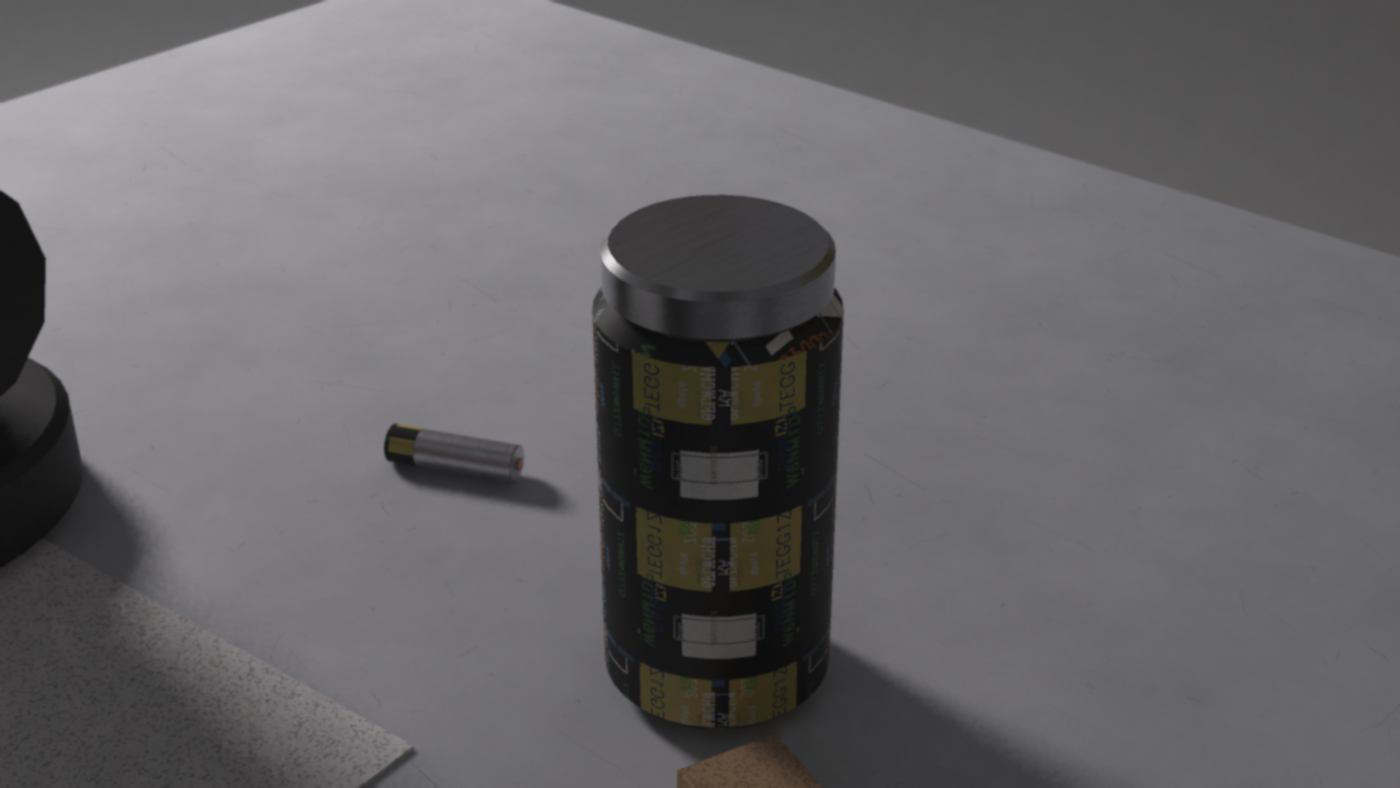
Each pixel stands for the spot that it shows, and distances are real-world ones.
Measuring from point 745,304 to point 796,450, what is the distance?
0.050 meters

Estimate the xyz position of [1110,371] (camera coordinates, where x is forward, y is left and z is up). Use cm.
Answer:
(74.5, -16.4, 0.9)

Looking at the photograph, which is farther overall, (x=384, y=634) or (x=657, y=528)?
(x=384, y=634)

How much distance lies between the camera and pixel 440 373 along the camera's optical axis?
2.446ft

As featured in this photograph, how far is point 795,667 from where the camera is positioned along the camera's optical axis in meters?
0.552

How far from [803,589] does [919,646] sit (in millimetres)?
73

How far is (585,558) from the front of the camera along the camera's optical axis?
63.6cm

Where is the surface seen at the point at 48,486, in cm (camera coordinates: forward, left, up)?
(63.8, 22.3, -3.2)

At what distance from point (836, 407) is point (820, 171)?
40.8 centimetres

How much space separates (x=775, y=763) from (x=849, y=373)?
0.256 metres

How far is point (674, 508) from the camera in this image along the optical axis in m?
0.515

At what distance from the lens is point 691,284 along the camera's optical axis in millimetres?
487

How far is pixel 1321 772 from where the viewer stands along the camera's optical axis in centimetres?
54.3

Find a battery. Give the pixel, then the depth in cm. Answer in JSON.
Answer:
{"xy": [454, 453], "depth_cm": 67.3}

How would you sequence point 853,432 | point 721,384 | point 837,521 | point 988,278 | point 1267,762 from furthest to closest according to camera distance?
point 988,278 → point 853,432 → point 837,521 → point 1267,762 → point 721,384

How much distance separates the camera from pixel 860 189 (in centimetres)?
89.7

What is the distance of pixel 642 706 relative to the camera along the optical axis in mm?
559
